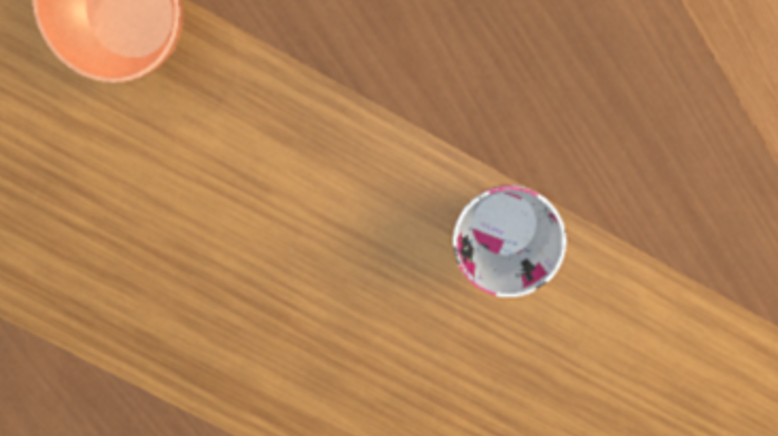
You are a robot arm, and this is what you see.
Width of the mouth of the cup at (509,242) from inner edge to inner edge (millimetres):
62
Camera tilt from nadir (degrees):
11
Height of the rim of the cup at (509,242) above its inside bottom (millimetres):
64
